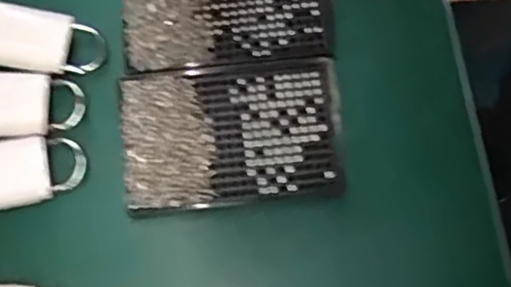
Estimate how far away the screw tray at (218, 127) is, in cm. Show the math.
Endpoints: (122, 144), (340, 124)
Physical span ≈ 13.7 cm
Span in pixels = √((340 − 122)² + (144 − 124)²) = 219 px
Focal length ≈ 620 px
Depth = focal length × physical span ÷ span in pixels = 620 × 13.7 ÷ 219 = 38.8 cm
